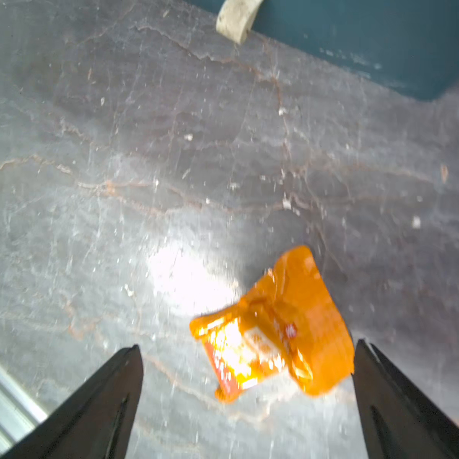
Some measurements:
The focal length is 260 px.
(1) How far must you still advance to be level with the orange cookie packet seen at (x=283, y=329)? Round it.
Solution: 3 centimetres.
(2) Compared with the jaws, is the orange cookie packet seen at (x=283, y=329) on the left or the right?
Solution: Right.
